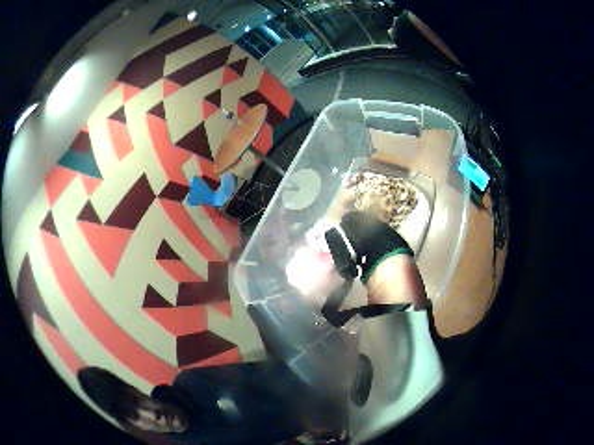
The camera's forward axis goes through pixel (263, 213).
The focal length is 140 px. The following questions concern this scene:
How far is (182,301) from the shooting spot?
3.329ft

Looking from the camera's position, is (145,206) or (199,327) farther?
(145,206)

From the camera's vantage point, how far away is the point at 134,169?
4.257 ft

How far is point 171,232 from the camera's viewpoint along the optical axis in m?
1.433

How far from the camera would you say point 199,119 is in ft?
5.554

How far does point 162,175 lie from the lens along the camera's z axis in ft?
5.257

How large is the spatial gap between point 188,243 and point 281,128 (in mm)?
2234

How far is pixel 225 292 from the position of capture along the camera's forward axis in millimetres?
1397

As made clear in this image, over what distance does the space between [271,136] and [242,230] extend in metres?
1.636

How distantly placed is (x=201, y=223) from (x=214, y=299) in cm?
98.3

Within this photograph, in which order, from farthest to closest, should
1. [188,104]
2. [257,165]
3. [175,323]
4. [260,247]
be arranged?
1. [257,165]
2. [188,104]
3. [175,323]
4. [260,247]

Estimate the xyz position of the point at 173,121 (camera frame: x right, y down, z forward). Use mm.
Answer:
(-1216, -1246, 1534)

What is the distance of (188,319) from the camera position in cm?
90.0

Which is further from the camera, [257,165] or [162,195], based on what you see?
[257,165]

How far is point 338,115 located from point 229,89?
2.131 m

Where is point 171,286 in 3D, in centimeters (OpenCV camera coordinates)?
(-81.2, 65.6, 105.0)

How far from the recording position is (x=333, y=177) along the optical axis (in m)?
0.335

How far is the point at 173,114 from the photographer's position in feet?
4.887

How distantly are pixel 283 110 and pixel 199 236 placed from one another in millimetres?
2305

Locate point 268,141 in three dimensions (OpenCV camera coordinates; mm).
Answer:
(82, -1184, 2241)

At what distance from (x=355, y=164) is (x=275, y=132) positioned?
7.277 ft

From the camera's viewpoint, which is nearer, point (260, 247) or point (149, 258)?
point (260, 247)

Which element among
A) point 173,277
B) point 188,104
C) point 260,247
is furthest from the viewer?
point 188,104
